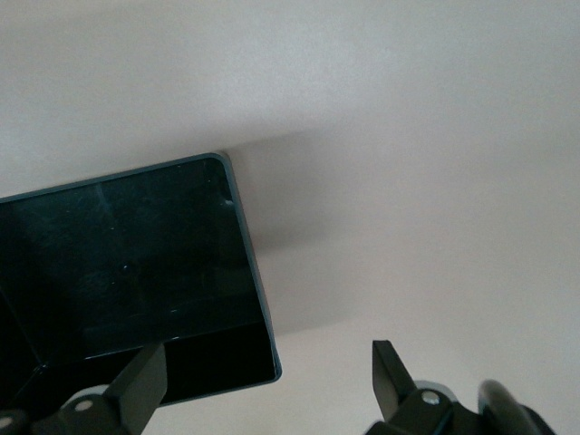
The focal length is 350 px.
Of the pair the spot at pixel (261,61) and the spot at pixel (114,401), the one farther out is the spot at pixel (261,61).
Of the pair the spot at pixel (183,182) and the spot at pixel (422,257), the one farther out is the spot at pixel (422,257).
Of the pair the spot at pixel (195,93) and the spot at pixel (359,404), the one farther out is the spot at pixel (359,404).
Along the camera's viewing axis, the spot at pixel (106,355) is 17.0 inches out.
